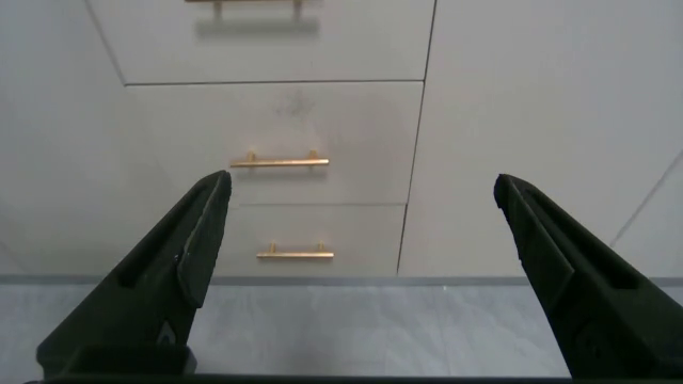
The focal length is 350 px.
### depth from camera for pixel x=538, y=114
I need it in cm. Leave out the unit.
45.8

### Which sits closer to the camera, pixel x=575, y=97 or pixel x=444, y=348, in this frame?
pixel x=575, y=97

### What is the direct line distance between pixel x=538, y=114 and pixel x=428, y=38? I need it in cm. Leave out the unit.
18.5

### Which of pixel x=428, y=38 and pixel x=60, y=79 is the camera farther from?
pixel x=60, y=79

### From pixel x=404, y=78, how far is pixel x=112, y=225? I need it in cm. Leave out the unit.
61.2

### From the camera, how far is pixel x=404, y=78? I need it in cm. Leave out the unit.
43.3

